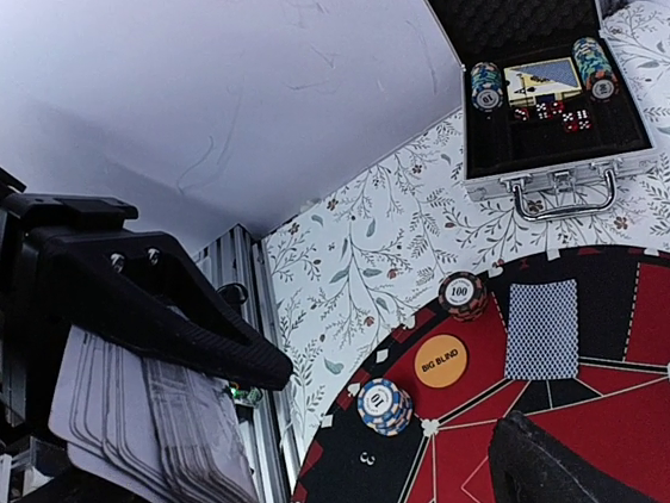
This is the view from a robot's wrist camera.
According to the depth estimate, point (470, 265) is 38.4 cm from the camera.
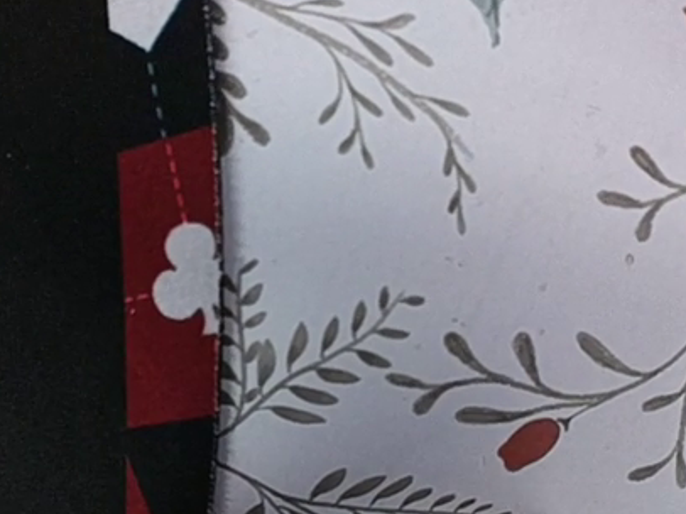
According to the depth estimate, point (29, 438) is 8.7 cm from the camera.
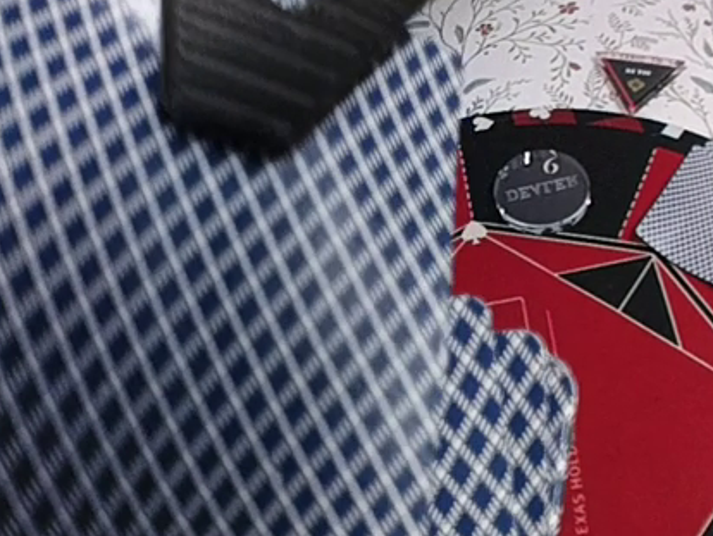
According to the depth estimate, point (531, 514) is 5.4 cm from the camera.
